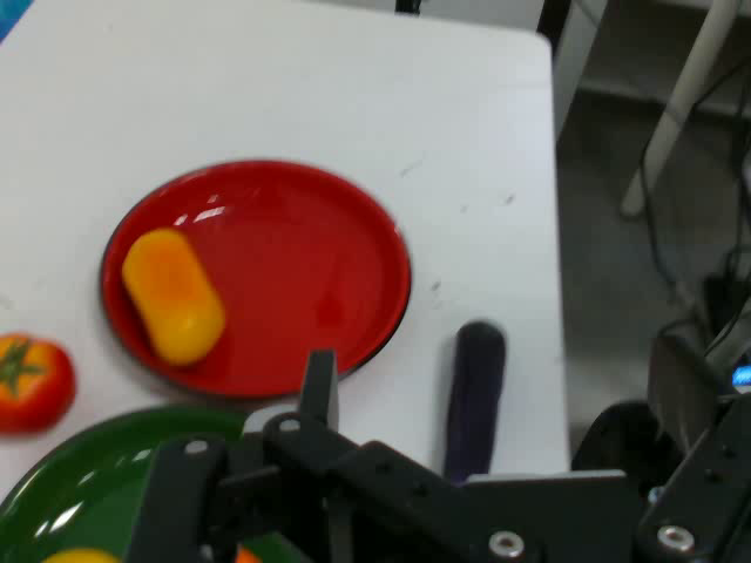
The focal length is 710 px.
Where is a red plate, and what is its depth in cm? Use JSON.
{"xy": [306, 260], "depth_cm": 59.5}
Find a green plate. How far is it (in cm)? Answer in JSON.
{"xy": [79, 499], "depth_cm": 46.0}
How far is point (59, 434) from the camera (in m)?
0.492
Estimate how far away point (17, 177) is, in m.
0.633
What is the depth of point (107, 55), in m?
0.747
